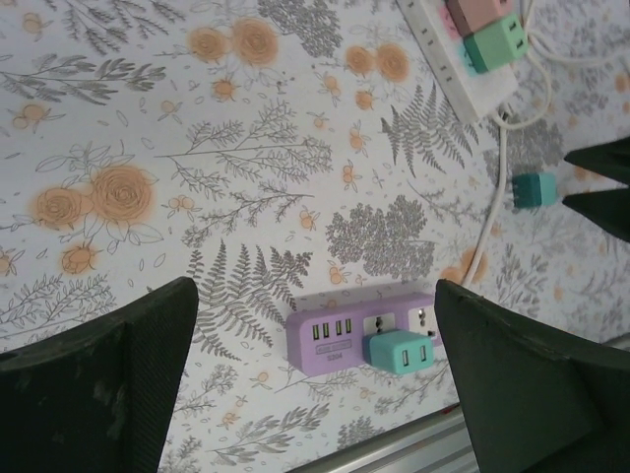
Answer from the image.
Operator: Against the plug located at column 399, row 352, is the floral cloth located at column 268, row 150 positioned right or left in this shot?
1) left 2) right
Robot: 1
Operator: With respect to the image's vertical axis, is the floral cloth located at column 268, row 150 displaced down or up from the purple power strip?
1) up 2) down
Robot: 1
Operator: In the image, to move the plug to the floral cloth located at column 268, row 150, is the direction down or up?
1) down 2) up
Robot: 2
